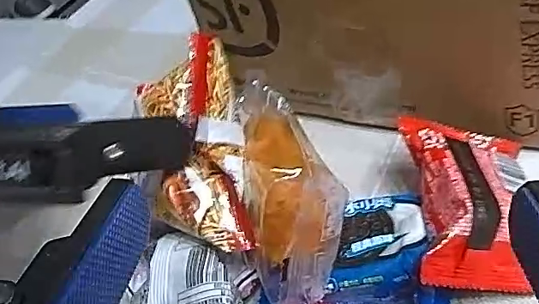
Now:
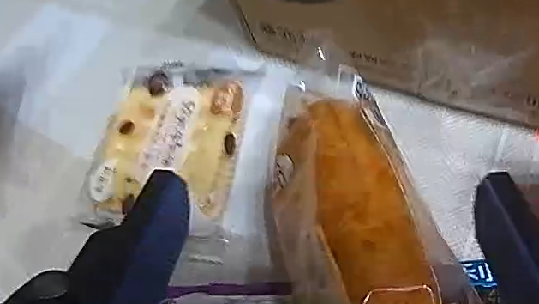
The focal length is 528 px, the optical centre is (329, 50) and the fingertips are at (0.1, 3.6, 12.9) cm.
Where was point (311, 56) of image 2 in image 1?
[251, 88]
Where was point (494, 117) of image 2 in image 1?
[391, 127]
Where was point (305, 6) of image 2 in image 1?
[256, 58]
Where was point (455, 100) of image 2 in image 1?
[362, 116]
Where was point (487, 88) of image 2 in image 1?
[376, 102]
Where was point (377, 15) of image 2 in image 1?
[299, 59]
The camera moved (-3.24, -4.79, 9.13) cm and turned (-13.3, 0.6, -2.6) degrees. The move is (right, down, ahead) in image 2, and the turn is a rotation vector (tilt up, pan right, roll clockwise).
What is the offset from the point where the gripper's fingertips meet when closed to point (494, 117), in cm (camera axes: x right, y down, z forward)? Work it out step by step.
Same point in image 1: (391, 127)
Lens distortion: small
Without the rotation = (391, 127) rotated by (13.3, -0.6, 2.6) degrees = (384, 6)
Disparity in y = 6 - 117 = -111 px
Pixels from centre = 6 - 50 = -44 px
Depth = (focal length · move down - pixels from centre · move ahead) / disparity = (528 · (-4.79) - (-44) · 9.13) / (-111) = (-2529.12 - (-401.72)) / (-111) = -2127.4 / (-111) = 19.2 cm
Right of the camera ≈ 6.3 cm
Down from the camera ≈ 2.5 cm
Offset = (right, down, depth) - fingertips = (6.3, 2.5, 19.2) - (0.1, 3.6, 12.9) = (6.2, -1.1, 6.3) cm
Is that point where the fingertips would close? no
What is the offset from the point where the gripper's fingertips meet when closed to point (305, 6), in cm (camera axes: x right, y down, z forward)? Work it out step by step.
Same point in image 1: (256, 58)
Lens distortion: small
Without the rotation = (256, 58) rotated by (13.3, -0.6, 2.6) degrees = (251, -70)
Disparity in y = -70 - 6 = -76 px
Pixels from centre = -70 - 50 = -120 px
Depth = (focal length · move down - pixels from centre · move ahead) / disparity = (528 · (-4.79) - (-120) · 9.13) / (-76) = (-2529.12 - (-1095.6)) / (-76) = -1433.52 / (-76) = 18.9 cm
Right of the camera = (x - centre x) · depth / focal length = (305 - 329) · 18.9 / 528 = -0.9 cm
Down from the camera = (y - centre y) · depth / focal length = (6 - 50) · 18.9 / 528 = -1.6 cm
Offset = (right, down, depth) - fingertips = (-0.9, -1.6, 18.9) - (0.1, 3.6, 12.9) = (-1.0, -5.2, 6.0) cm
Is that point where the fingertips would close? no
